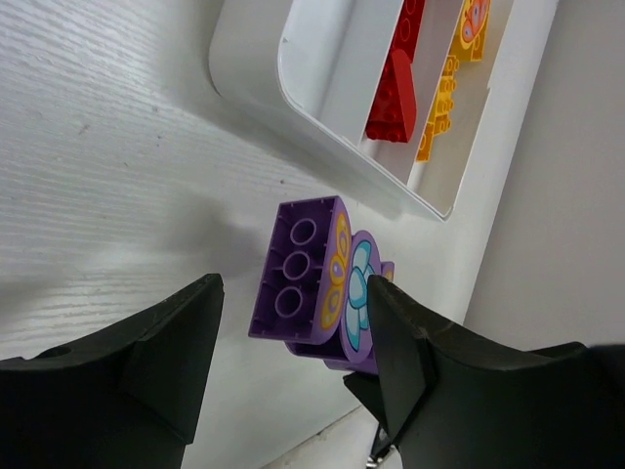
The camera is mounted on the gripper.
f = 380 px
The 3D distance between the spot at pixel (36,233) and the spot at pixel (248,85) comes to 3.7 in.
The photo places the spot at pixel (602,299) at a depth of 26.5 in.
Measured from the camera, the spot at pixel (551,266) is 28.3 in away.
